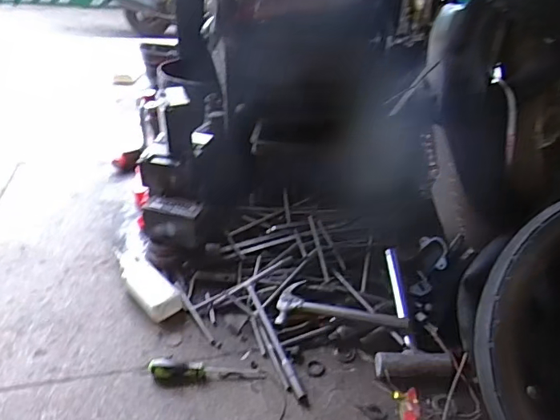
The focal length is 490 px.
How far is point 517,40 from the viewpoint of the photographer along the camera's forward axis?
1.01 meters

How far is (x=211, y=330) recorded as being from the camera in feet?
3.66

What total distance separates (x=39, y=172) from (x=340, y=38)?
3.735ft

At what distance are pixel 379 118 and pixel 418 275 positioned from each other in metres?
0.44

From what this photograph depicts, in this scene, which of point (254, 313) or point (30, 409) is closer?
point (30, 409)

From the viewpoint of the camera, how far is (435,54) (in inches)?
40.11

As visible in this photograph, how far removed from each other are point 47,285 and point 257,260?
20.76 inches

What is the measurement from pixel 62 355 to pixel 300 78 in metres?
0.89

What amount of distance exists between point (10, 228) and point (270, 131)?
2.651 feet

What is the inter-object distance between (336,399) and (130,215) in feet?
2.78

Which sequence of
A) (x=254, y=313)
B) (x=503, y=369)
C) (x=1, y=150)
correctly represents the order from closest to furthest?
1. (x=503, y=369)
2. (x=254, y=313)
3. (x=1, y=150)

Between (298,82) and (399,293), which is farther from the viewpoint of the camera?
(298,82)

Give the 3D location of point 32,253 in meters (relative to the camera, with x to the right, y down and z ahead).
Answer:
(-0.672, 0.119, 1.337)

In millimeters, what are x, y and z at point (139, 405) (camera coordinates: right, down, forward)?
(-269, 376, 946)

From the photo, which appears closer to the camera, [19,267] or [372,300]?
[372,300]

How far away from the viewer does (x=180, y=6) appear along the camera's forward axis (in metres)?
1.73

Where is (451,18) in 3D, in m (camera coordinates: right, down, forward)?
(0.361, -0.404, 1.036)

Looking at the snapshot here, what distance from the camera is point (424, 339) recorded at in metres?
1.06

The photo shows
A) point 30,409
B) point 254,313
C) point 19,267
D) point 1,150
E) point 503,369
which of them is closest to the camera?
point 503,369

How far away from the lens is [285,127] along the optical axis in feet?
4.52

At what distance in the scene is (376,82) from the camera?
1.32 m

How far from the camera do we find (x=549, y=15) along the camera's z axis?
963 millimetres

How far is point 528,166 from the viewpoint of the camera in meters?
1.06
